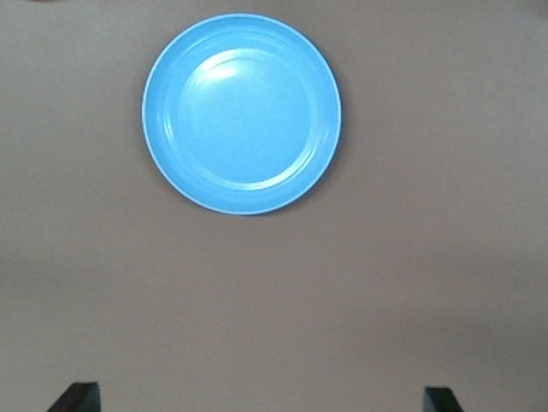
Prompt: Guess how far pixel column 477, row 208 is from the lens.
Response: About 570 mm.

Prompt: Along the viewing direction, how far away is pixel column 10, row 276?
Response: Around 618 mm.

Prompt: Estimate, in the real 3D scene, the distance from pixel column 325, row 198 to pixel column 518, row 159.
Response: roughly 205 mm

Prompt: Give the depth of pixel column 325, row 198 relative to the camera.
Response: Roughly 580 mm.

Prompt: What's the length of the vector from pixel column 477, row 208 to pixel column 366, row 152?
Response: I'd say 132 mm.

Prompt: how far away is pixel column 366, row 152 from the camera in this shot
Response: I'd say 569 mm.

